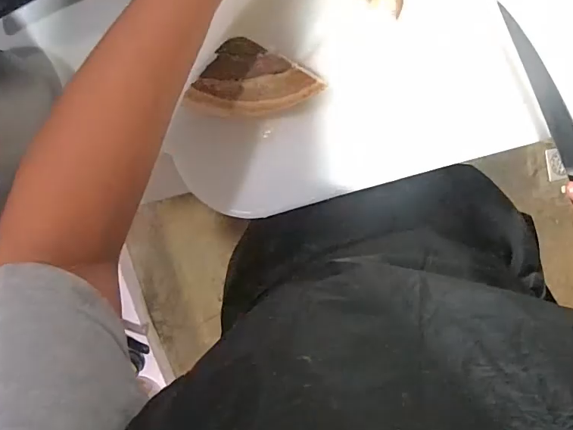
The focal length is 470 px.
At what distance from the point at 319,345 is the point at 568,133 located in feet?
0.794

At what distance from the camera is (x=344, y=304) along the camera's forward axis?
0.238 m

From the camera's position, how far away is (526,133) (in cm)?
34.5

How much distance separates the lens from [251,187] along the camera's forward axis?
1.264 feet

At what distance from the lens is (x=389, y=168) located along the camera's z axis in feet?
1.220

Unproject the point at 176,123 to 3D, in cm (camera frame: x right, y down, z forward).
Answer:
(-9.5, -7.5, 38.0)

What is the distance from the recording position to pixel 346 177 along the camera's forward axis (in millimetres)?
377

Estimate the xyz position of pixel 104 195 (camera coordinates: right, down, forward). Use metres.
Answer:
(-0.096, -0.010, 0.229)

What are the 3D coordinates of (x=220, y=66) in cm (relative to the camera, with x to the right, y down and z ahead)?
(-5.0, -10.2, 31.2)

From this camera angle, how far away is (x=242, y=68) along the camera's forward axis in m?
0.312

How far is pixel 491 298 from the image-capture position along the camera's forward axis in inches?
9.37

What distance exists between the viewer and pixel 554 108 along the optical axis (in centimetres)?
29.5

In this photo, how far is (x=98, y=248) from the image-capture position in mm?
244
